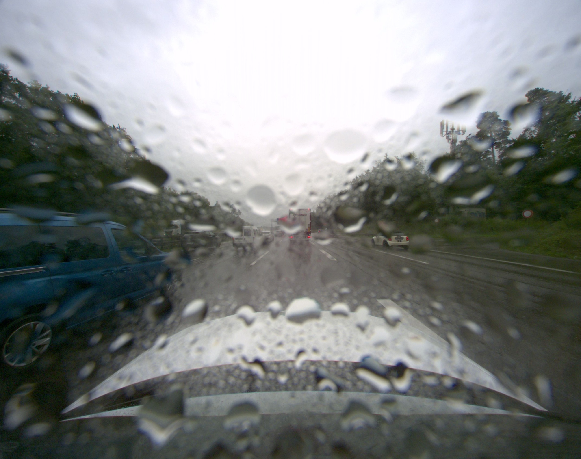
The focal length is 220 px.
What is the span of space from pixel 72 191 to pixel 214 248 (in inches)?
1778

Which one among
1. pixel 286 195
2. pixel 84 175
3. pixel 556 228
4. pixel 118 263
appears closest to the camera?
pixel 118 263

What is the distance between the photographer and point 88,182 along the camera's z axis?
46027 millimetres

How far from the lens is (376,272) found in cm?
740

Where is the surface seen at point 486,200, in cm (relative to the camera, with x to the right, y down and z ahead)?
(3347, -471, 3785)

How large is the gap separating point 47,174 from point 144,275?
168 feet

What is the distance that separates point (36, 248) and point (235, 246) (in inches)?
549

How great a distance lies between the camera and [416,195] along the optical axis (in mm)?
35614

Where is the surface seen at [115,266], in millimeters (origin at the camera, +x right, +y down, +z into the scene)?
(-2923, 615, 3552)

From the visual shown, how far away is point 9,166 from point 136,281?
48.0 m

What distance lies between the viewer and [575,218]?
14.2 metres

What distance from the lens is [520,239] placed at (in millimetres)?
14724

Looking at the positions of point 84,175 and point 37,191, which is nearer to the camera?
point 37,191

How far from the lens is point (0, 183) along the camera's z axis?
3490 cm

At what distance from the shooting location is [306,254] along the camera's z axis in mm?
25330

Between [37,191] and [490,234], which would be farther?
[37,191]

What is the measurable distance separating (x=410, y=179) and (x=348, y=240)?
14.1 metres

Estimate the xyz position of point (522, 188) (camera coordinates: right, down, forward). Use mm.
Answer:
(38839, -6691, 37009)

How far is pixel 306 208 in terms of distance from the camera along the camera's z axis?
1000 inches

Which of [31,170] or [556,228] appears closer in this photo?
[556,228]

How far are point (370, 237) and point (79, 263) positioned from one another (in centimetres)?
4039

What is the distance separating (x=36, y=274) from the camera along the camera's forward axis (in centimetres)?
252

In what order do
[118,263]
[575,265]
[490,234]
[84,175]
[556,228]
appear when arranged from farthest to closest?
[84,175]
[490,234]
[556,228]
[575,265]
[118,263]
